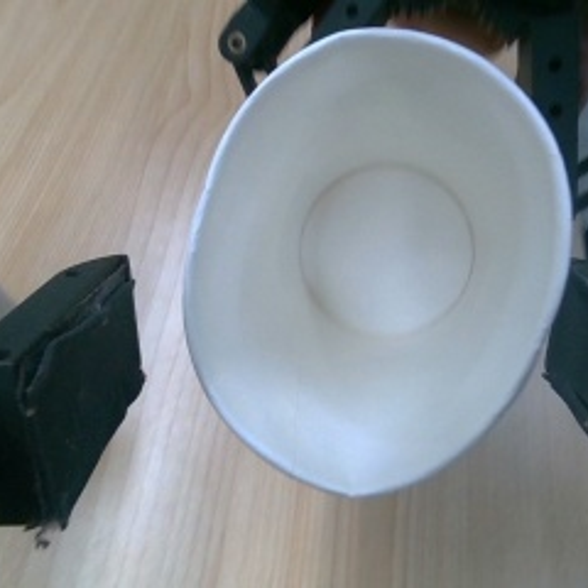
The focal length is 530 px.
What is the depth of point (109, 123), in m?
0.303
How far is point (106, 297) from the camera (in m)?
0.087
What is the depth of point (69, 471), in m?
0.077
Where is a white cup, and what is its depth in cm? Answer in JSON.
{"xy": [380, 243], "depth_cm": 11.4}
